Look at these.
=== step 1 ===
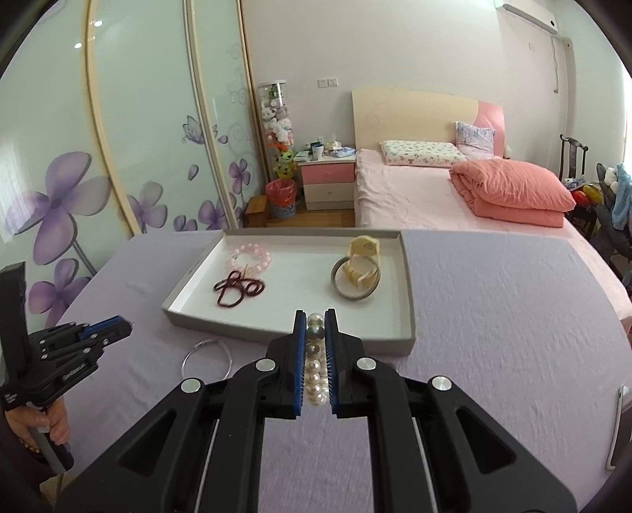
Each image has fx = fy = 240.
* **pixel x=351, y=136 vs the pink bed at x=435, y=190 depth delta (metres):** 0.72
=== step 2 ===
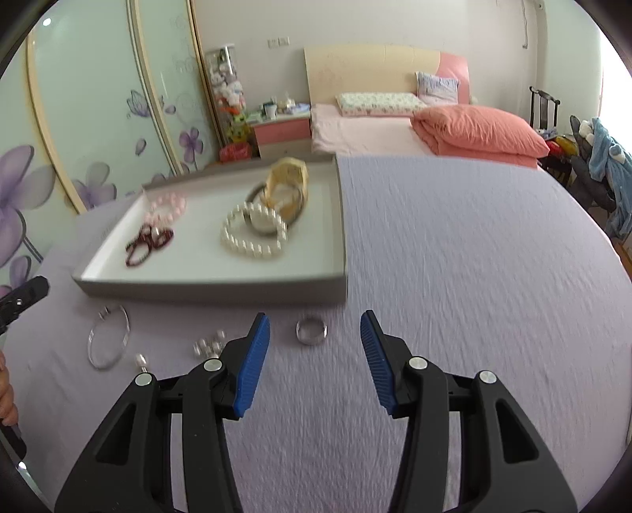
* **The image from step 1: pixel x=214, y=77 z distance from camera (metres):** 1.24
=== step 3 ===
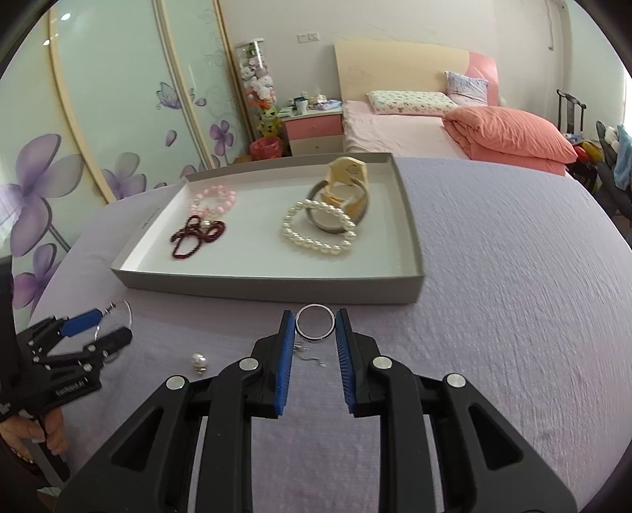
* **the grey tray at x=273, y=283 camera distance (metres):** 0.17
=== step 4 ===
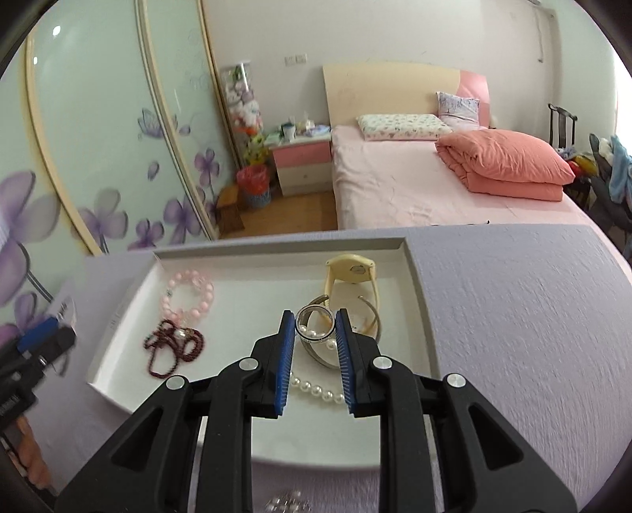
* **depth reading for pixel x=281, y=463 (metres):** 0.13
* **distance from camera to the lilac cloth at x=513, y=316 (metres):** 0.18
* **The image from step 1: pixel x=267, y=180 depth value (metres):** 2.32
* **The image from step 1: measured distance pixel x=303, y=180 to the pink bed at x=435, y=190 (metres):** 1.22
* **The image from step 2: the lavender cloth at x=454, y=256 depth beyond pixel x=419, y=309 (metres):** 0.03
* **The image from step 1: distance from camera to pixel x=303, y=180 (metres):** 2.14
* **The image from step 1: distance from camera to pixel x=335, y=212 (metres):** 2.07
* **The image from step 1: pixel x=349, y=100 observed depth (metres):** 1.81
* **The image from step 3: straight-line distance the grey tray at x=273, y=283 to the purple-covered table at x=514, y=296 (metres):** 0.21
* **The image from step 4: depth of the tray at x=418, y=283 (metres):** 0.20
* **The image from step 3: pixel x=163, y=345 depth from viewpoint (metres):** 0.18
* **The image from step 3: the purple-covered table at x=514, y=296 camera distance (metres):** 0.16
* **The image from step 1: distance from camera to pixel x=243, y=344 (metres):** 0.27
